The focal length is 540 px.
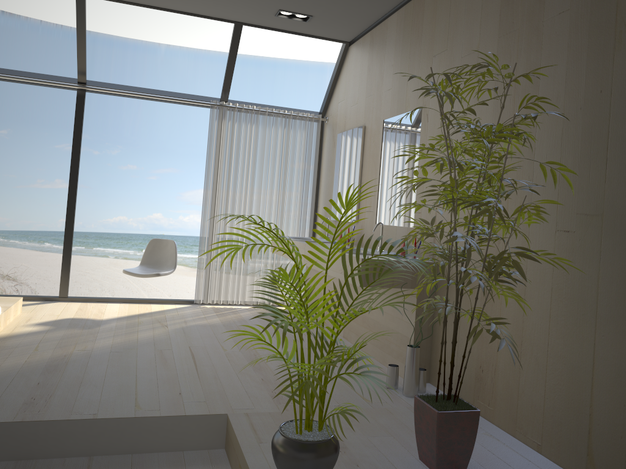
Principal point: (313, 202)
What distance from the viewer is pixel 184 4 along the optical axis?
4703 mm

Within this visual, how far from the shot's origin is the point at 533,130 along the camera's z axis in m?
2.72

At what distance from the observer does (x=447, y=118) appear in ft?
7.22

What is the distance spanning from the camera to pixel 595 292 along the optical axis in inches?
89.5

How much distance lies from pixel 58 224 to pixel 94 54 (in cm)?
473

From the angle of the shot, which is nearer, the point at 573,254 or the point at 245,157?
the point at 573,254

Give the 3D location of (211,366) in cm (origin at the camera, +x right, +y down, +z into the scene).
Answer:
(-65, 105, 347)

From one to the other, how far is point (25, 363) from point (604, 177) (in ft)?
10.7

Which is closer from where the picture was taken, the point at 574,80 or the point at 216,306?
the point at 574,80

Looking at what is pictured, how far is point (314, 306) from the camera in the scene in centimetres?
195

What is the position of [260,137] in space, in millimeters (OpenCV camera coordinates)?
(-556, -684, 5694)

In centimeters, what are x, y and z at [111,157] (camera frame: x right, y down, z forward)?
(-557, -124, 1496)

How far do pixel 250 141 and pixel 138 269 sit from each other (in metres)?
1.69

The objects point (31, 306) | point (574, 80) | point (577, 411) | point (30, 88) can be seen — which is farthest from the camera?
point (30, 88)

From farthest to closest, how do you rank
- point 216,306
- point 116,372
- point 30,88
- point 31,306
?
1. point 30,88
2. point 216,306
3. point 31,306
4. point 116,372

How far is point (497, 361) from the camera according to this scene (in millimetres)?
2844

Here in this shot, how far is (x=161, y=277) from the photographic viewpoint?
15.3m

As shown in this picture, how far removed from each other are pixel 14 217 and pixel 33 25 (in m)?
5.00

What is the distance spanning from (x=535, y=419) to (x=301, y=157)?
3.81 metres

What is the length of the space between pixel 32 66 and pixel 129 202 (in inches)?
168

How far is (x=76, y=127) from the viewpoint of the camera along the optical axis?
206 inches

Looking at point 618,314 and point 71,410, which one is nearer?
point 618,314

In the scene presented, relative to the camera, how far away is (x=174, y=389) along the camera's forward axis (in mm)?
2981
